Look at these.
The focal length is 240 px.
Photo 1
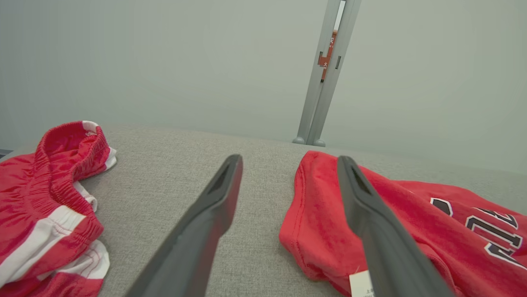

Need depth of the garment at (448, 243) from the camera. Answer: Estimated at 0.198 m.
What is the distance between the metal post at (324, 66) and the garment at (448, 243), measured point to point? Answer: Somewhere around 0.552 m.
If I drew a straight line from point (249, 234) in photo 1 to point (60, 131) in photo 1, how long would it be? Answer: It comes to 0.244 m.
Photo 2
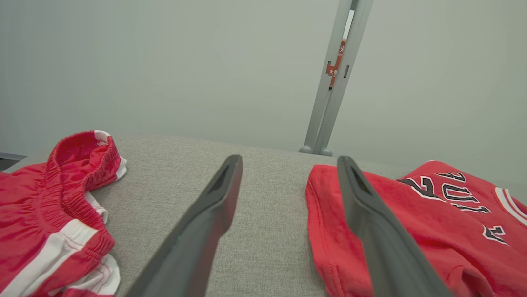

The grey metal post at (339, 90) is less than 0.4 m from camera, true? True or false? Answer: False
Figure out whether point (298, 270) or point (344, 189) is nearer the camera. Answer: Point (344, 189) is the nearer one.
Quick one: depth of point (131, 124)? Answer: About 0.729 m.
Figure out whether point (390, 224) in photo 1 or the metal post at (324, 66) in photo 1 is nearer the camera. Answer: Point (390, 224) in photo 1 is the nearer one.
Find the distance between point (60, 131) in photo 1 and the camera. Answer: 0.281 m.
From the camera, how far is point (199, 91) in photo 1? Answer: Roughly 0.687 m.
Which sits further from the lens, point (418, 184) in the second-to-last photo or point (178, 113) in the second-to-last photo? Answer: Point (178, 113) in the second-to-last photo.
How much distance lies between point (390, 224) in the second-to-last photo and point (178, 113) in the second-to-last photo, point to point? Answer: approx 0.721 m
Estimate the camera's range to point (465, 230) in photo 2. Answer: 0.226 m.
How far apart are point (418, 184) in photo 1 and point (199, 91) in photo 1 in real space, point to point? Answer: Best guess: 0.588 m.
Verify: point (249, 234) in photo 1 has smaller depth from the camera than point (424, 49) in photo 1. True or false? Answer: True
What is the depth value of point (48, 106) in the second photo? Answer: 0.706 m.
